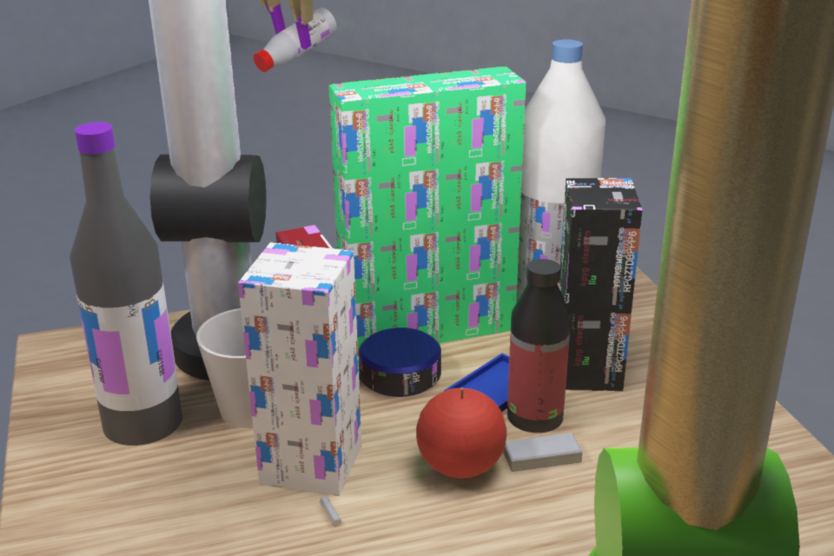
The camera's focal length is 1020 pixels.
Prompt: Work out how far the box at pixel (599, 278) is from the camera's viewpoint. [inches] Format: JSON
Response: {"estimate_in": 38.2}

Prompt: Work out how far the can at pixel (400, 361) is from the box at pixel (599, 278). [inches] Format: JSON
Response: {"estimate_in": 8.4}

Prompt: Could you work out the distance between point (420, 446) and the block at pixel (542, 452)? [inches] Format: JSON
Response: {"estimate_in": 4.5}

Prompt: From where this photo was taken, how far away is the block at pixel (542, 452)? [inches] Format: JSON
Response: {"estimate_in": 36.4}

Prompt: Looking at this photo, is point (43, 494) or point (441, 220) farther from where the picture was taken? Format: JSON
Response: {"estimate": "point (441, 220)"}

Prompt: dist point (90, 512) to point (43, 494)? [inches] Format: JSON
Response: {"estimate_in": 2.1}

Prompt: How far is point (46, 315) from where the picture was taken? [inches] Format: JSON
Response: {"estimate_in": 105.0}

